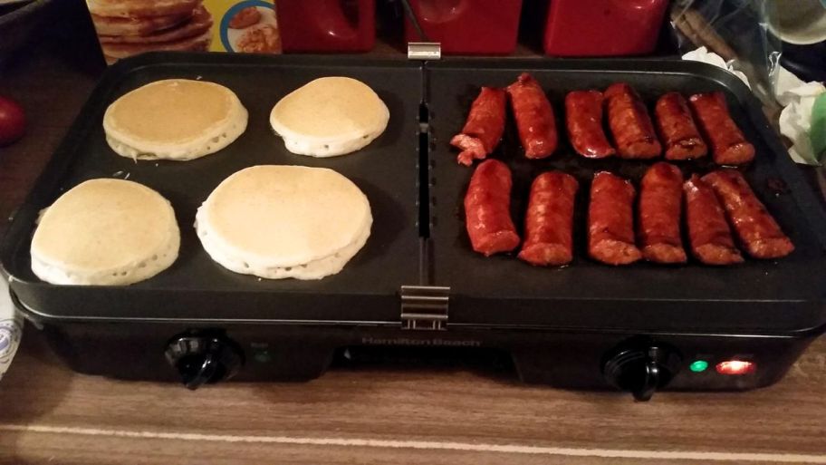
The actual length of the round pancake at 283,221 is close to 113 mm.
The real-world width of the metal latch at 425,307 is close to 27 mm.
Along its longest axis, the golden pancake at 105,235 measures 93 mm.
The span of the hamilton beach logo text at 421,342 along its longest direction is 75 mm.
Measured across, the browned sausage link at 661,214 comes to 27 mm.
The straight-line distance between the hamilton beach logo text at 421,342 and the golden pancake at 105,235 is 210 mm.
